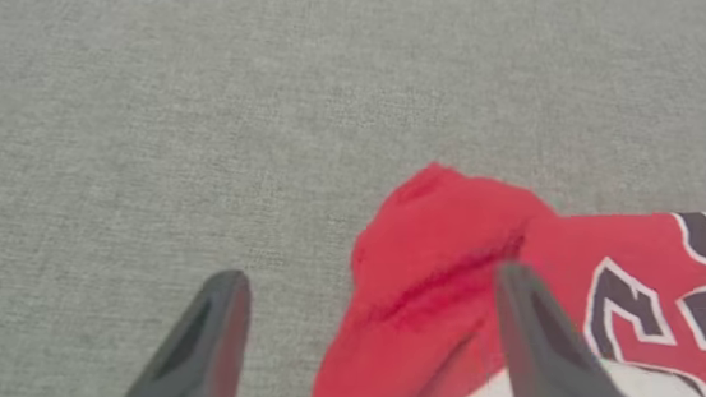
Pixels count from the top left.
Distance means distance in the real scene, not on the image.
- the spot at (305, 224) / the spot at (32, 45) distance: 6 inches
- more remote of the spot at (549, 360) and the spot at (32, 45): the spot at (32, 45)
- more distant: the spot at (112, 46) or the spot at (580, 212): the spot at (112, 46)
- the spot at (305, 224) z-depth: 8 inches
